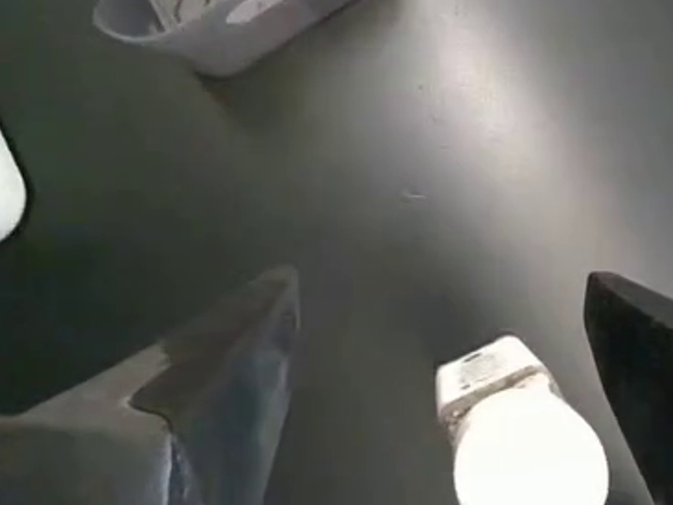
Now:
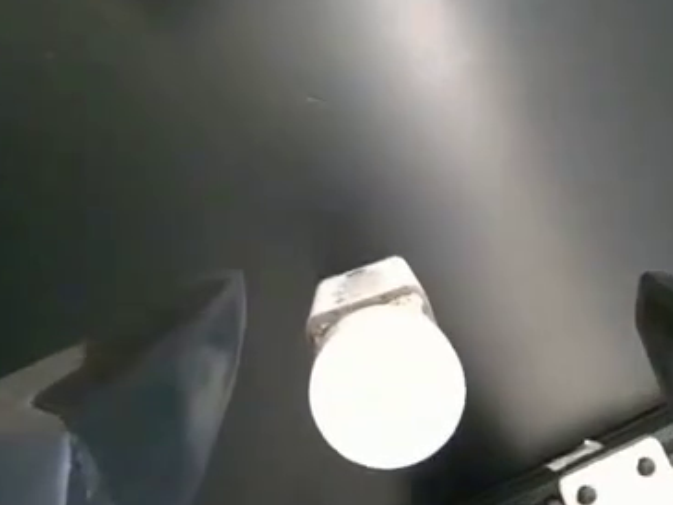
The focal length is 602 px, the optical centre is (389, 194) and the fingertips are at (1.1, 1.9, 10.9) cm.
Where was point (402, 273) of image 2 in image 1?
[521, 353]
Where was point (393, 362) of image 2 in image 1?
[533, 445]
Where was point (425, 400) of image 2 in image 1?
[568, 481]
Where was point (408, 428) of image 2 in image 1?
out of view
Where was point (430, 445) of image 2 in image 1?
out of view
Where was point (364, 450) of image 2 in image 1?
out of view
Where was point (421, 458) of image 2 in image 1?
out of view
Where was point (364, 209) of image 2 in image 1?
[468, 293]
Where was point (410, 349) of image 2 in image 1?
[547, 432]
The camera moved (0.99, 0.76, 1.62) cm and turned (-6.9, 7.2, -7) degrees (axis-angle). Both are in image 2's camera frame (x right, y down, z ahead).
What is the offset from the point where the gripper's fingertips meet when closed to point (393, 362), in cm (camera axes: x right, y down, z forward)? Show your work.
Same point in image 1: (533, 445)
Lens distortion: small
With the camera's turn undone = (533, 445) rotated by (6.9, -7.2, 7) degrees = (425, 370)
Parallax in x = 425 - 393 = 32 px
Pixels from centre = 425 - 389 = 36 px
Depth = (focal length × move right - pixels from centre × move ahead) / parallax = (602 × 0.99 - 36 × 1.62) / 32 = (595.98 - 58.32) / 32 = 537.66 / 32 = 16.8 cm
Right of the camera = (x - centre x) × depth / focal length = (393 - 389) × 16.8 / 602 = 0.1 cm
Down from the camera = (y - centre y) × depth / focal length = (362 - 194) × 16.8 / 602 = 4.7 cm
From the fingertips = (right, down, depth) - fingertips = (0.1, 4.7, 16.8) - (1.1, 1.9, 10.9) = (-1.0, 2.8, 5.9) cm
Between the fingers? no
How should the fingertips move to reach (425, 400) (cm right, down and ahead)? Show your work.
Same point in image 1: (568, 481)
Lens distortion: small
With the camera's turn undone = (568, 481) rotated by (6.9, -7.2, 7) degrees = (453, 404)
Parallax in x = 453 - 425 = 28 px
Pixels from centre = 453 - 389 = 64 px
Depth = (focal length × move right - pixels from centre × move ahead) / parallax = (602 × 0.99 - 64 × 1.62) / 28 = (595.98 - 103.68) / 28 = 492.3 / 28 = 17.6 cm
Right of the camera = (x - centre x) × depth / focal length = (425 - 389) × 17.6 / 602 = 1.1 cm
Down from the camera = (y - centre y) × depth / focal length = (400 - 194) × 17.6 / 602 = 6.0 cm
From the fingertips = (right, down, depth) - fingertips = (1.1, 6.0, 17.6) - (1.1, 1.9, 10.9) = (0.0, 4.1, 6.7) cm
Between the fingers? no
